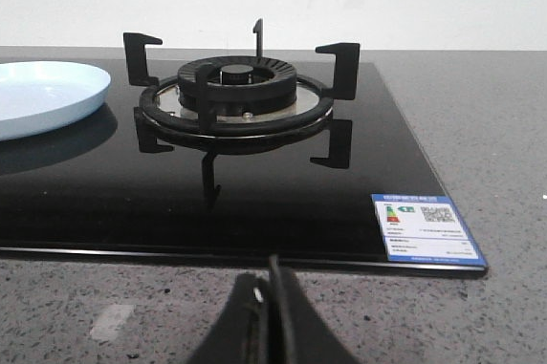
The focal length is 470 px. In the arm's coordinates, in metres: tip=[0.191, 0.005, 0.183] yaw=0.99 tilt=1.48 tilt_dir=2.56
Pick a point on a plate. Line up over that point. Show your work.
Plate: pixel (10, 99)
Going straight down, the gripper lands: below the picture
Error right in the picture ≈ -0.235 m
Error up in the picture ≈ 0.336 m
Picture right, in the arm's axes = (cos(yaw), sin(yaw)) = (cos(0.99), sin(0.99)) = (0.549, 0.836)
Picture up, in the arm's axes = (-sin(yaw), cos(yaw)) = (-0.836, 0.549)
Move = error right × picture right + error up × picture up = -0.235 × (0.549, 0.836) + 0.336 × (-0.836, 0.549) = (-0.410, -0.012) m
Target = tip + move = (0.191, 0.005) + (-0.410, -0.012) = (-0.219, -0.007) m
Distance to move = √((-0.410)² + (-0.012)²) = 0.410 m
Lined up before the move (within 0.02 m)? 0.410 ≥ 0.02, so no
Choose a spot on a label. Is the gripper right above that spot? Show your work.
Label: pixel (426, 230)
Going straight down, the gripper lands: below the picture
Error right in the picture ≈ 0.085 m
Error up in the picture ≈ 0.126 m
Picture right, in the arm's axes = (cos(yaw), sin(yaw)) = (cos(0.99), sin(0.99)) = (0.549, 0.836)
Picture up, in the arm's axes = (-sin(yaw), cos(yaw)) = (-0.836, 0.549)
Move = error right × picture right + error up × picture up = 0.085 × (0.549, 0.836) + 0.126 × (-0.836, 0.549) = (-0.059, 0.140) m
Target = tip + move = (0.191, 0.005) + (-0.059, 0.140) = (0.132, 0.145) m
Distance to move = √((-0.059)² + 0.140²) = 0.152 m
Lined up (within 0.02 m)? 0.152 ≥ 0.02, so no
